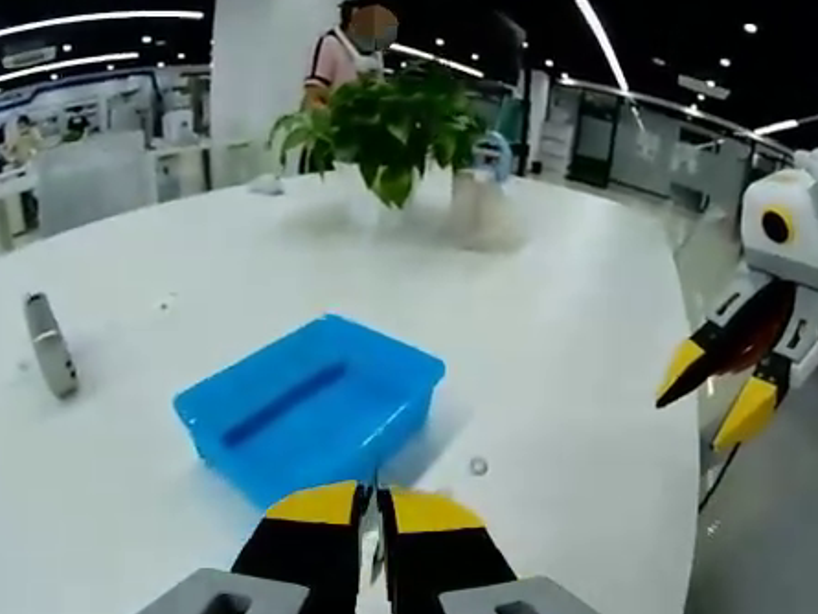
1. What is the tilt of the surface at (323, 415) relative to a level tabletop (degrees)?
1 deg
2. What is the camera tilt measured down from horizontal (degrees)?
29 deg
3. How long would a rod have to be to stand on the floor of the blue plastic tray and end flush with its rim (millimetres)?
50mm
